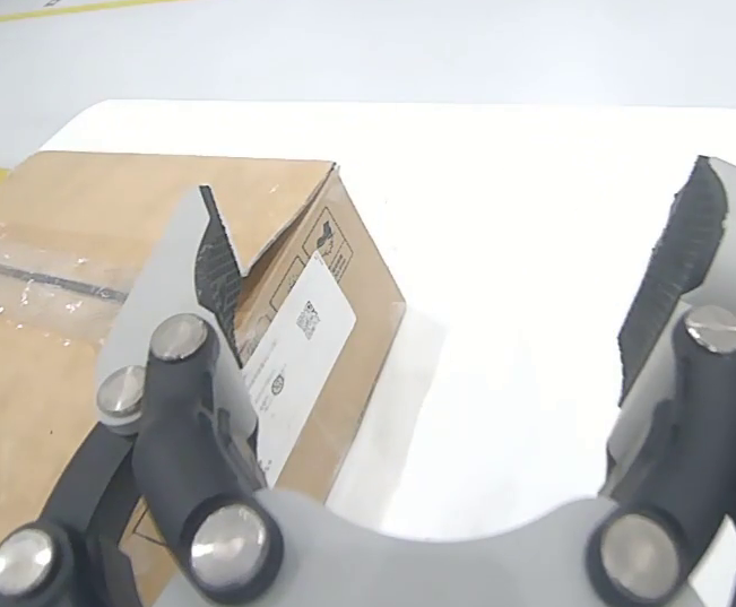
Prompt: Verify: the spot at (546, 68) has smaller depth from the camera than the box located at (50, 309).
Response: nope

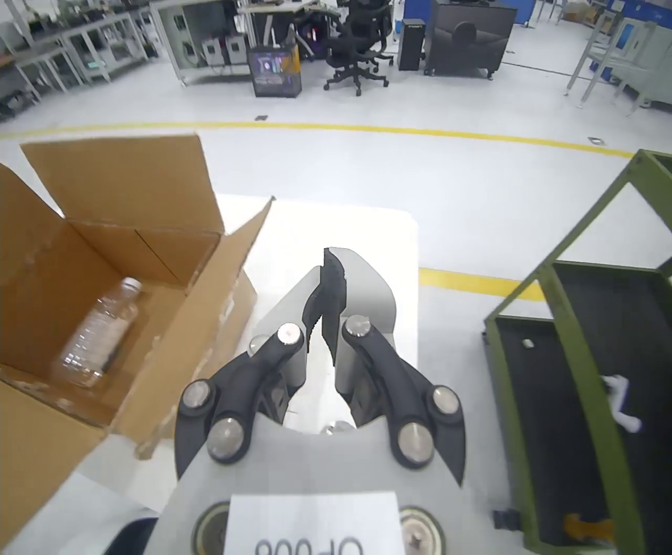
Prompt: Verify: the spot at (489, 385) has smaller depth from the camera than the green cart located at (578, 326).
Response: nope

